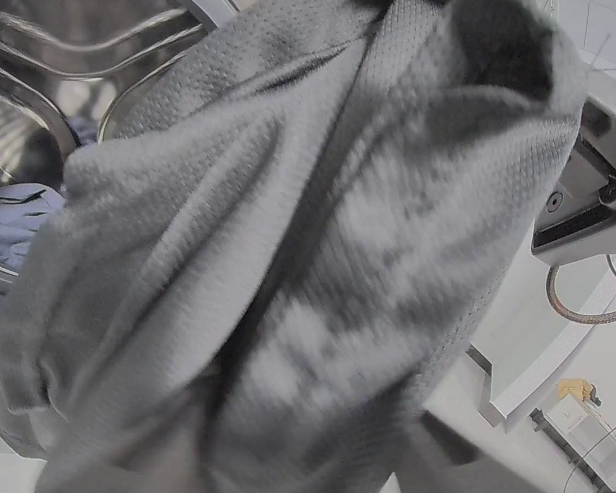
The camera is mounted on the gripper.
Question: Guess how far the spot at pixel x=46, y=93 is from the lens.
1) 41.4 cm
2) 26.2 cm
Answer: 2) 26.2 cm

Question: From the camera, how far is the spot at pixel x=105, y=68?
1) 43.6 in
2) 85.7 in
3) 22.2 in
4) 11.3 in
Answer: 4) 11.3 in

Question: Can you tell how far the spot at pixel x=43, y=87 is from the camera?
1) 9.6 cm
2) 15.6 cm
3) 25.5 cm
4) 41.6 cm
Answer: 3) 25.5 cm

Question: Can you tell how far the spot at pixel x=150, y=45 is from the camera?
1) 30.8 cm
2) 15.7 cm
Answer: 1) 30.8 cm

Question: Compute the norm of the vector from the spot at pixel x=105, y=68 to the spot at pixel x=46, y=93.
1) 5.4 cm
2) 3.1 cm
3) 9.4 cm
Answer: 3) 9.4 cm

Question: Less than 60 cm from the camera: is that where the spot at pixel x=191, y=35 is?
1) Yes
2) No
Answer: 1) Yes

